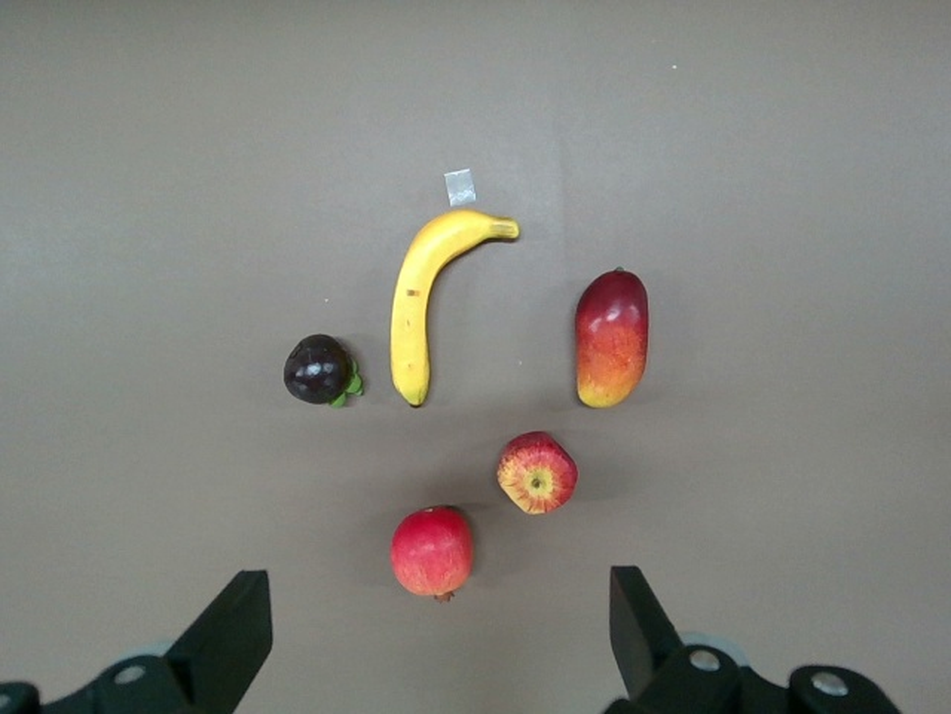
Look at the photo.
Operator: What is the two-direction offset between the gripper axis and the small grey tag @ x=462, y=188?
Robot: 0.6 centimetres left and 18.9 centimetres up
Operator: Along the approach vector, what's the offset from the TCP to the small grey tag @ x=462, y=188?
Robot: around 37.7 centimetres
